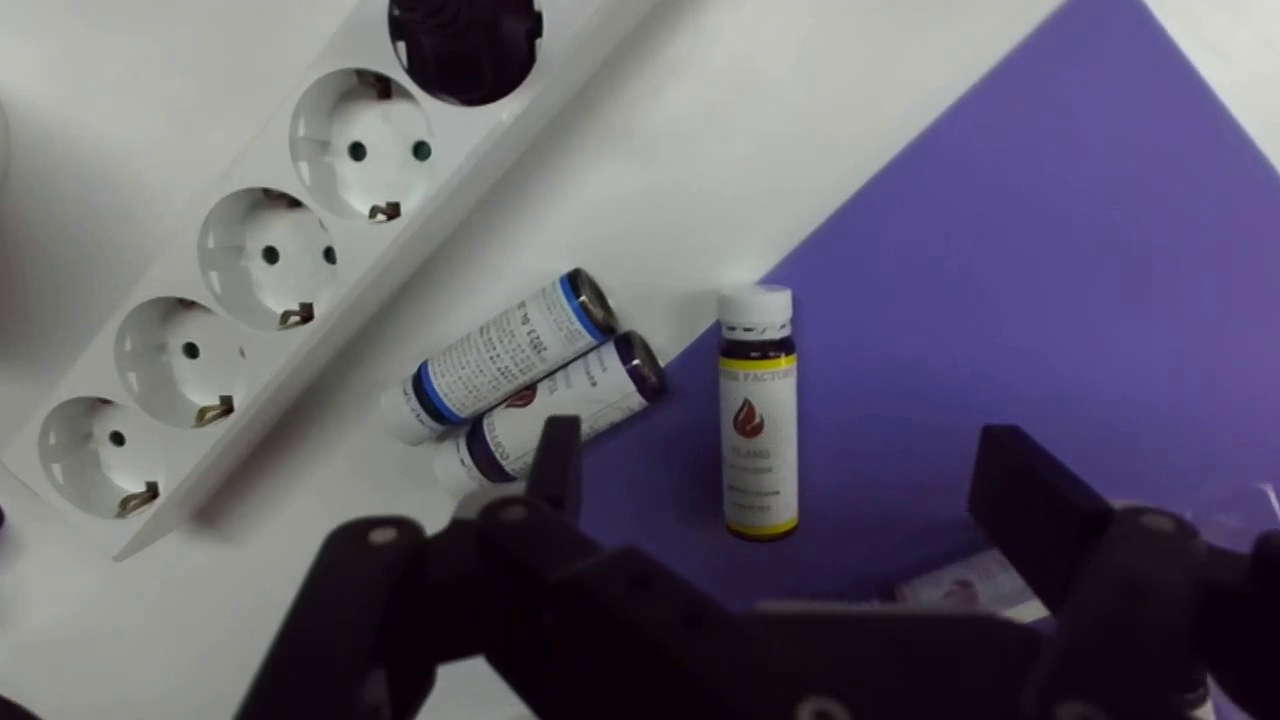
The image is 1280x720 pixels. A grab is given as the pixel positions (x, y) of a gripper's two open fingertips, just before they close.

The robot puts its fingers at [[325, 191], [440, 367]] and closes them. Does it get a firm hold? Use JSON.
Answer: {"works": false, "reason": "finger_hits_object"}

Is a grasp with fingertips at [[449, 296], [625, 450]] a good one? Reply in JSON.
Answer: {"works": true}

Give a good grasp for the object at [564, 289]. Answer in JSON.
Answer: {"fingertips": [[463, 293], [575, 458]]}

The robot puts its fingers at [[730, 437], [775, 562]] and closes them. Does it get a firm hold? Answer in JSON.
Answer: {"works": false, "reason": "finger_hits_object"}

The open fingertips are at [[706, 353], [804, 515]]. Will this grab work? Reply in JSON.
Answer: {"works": false, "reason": "finger_hits_object"}

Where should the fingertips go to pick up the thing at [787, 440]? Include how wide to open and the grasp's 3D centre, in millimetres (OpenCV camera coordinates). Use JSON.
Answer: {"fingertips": [[686, 407], [824, 404]], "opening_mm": 44, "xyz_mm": [36, 14, 237]}

